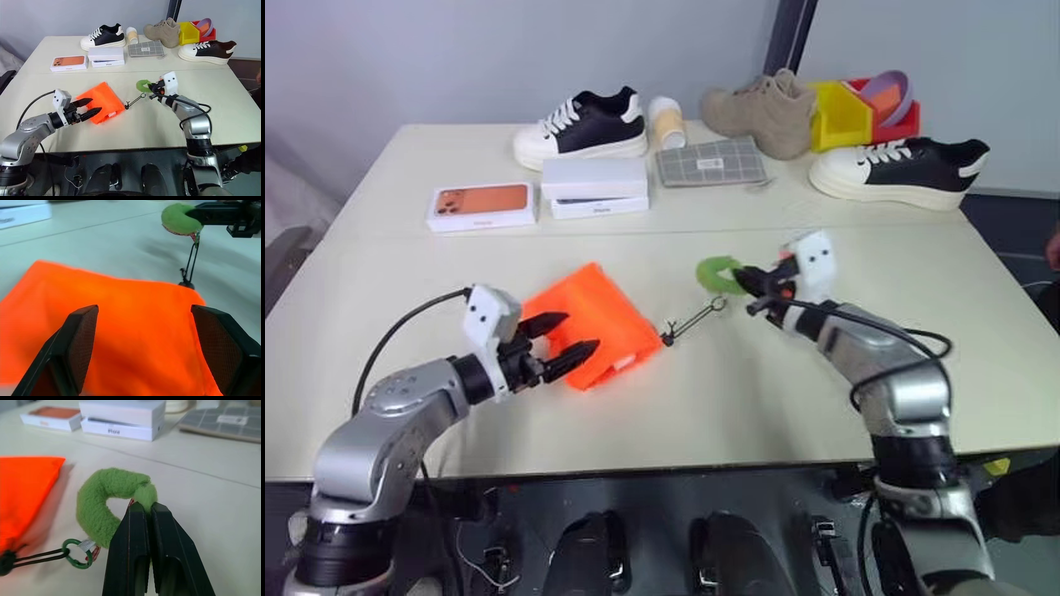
**Question:** Quick check: how far is the surface at 205,356 from the surface at 244,384?
**Answer:** Estimated: 0.024 meters.

**Question:** Is it the surface at 205,356 or the surface at 55,344 that's farther from the camera?
**Answer:** Farther: the surface at 205,356

**Question:** Could you work out the distance between the surface at 224,334 and the surface at 68,386?
**Answer:** About 0.068 meters.

**Question:** Say how far the surface at 240,375 is from the surface at 55,344.
**Answer:** That's roughly 0.072 meters.

